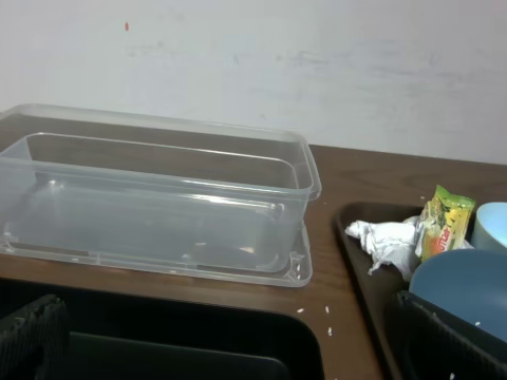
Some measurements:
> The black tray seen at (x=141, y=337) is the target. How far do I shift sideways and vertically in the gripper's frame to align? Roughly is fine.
left by 6 centimeters, then down by 14 centimeters
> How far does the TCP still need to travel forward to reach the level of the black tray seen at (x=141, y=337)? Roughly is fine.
approximately 11 centimeters
